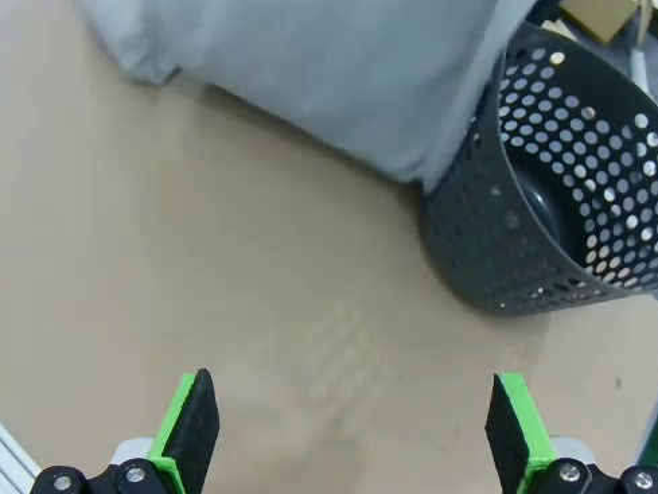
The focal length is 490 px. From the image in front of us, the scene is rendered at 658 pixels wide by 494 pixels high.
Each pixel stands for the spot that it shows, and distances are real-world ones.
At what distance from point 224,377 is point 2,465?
234mm

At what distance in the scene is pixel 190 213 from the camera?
0.464 m

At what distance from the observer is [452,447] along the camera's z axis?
0.431 m

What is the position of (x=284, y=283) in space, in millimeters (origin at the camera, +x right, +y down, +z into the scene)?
(-42, 34, 458)

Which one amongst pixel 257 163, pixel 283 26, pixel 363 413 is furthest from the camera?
pixel 257 163

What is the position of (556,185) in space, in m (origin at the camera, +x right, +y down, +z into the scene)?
(0.266, -0.073, 0.527)

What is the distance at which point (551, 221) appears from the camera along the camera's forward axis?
0.534m

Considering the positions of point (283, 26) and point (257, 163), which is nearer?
point (283, 26)

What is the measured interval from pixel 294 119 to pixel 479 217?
0.205 metres

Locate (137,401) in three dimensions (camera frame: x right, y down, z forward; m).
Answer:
(-0.169, 0.135, 0.393)

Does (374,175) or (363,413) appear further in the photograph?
(374,175)

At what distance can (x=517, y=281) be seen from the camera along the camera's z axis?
381mm

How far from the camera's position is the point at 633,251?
0.419m

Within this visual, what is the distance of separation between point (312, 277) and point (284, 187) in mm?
98

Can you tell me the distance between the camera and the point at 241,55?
406 millimetres

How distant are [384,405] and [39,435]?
1.052ft

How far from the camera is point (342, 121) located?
0.434 metres

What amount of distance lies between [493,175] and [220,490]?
1.109ft

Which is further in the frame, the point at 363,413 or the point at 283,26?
the point at 363,413

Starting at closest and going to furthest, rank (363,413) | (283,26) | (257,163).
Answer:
1. (283,26)
2. (363,413)
3. (257,163)

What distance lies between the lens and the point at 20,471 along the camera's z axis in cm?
34.5

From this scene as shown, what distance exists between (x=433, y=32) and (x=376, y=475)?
376mm

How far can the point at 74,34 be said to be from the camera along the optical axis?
0.514m
